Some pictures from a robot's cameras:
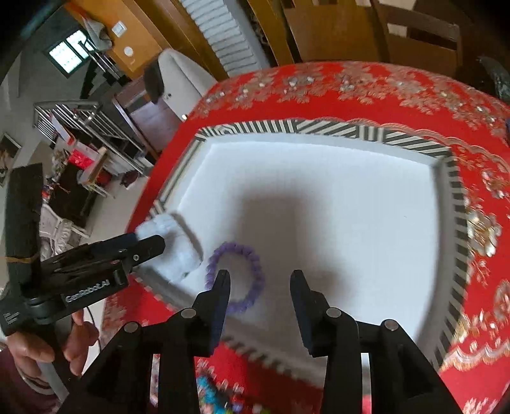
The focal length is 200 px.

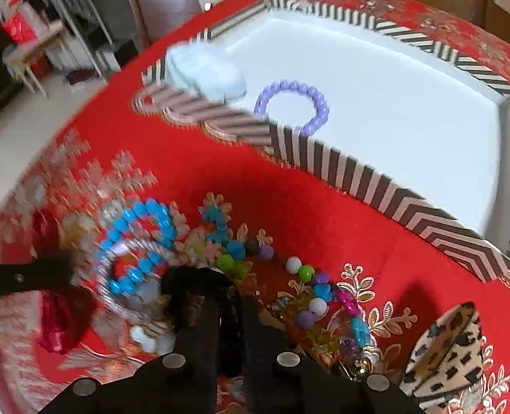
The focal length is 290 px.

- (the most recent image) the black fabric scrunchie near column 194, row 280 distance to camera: 12.3 centimetres
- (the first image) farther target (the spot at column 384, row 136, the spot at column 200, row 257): The spot at column 200, row 257
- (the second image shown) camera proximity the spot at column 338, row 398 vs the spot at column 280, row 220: The spot at column 338, row 398
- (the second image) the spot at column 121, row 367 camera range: 14.2 centimetres
